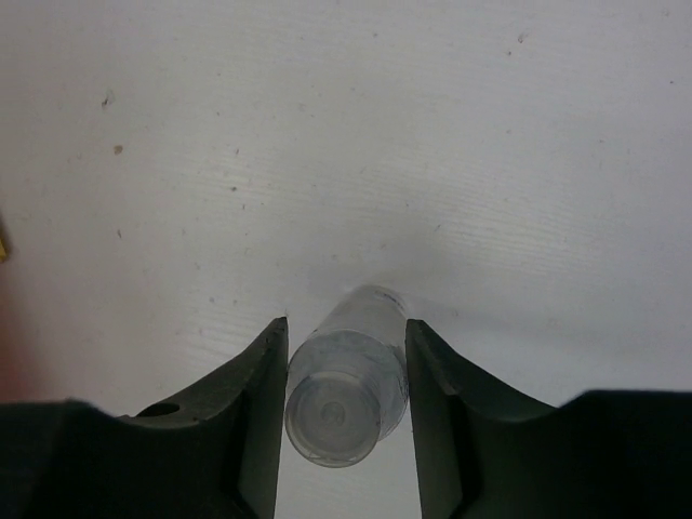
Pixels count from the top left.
<question>how much distance between gripper fingers and the bottle seen at (347, 388)</question>
<answer>About 3 cm</answer>
